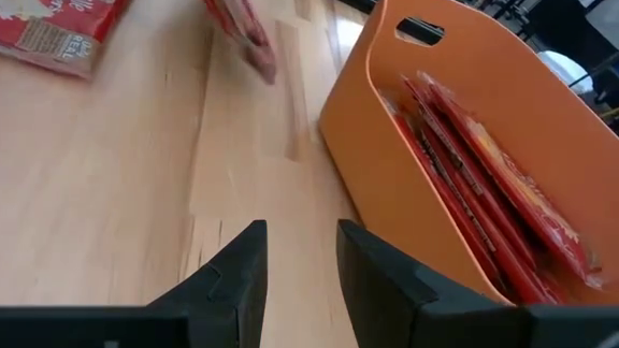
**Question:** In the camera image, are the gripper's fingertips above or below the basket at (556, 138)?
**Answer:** below

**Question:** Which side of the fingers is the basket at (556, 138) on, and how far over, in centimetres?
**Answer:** 22 centimetres to the right

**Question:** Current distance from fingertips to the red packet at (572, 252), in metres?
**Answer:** about 0.20 metres

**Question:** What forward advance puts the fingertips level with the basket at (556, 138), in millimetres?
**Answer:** about 180 millimetres

